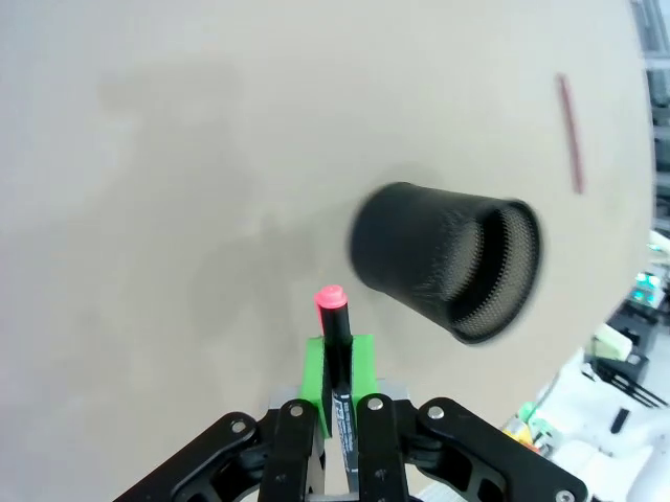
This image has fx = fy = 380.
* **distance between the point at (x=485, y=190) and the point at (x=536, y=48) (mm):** 159
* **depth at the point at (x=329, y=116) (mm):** 225
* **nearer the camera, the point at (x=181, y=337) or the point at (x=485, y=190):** point at (x=181, y=337)
